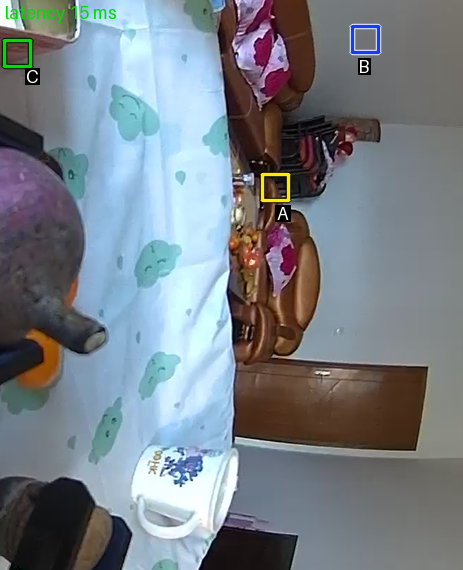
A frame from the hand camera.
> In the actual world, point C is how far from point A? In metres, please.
3.56 m.
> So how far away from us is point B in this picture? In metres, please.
3.09 m.
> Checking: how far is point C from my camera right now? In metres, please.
0.17 m.
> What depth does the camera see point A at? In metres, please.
3.63 m.
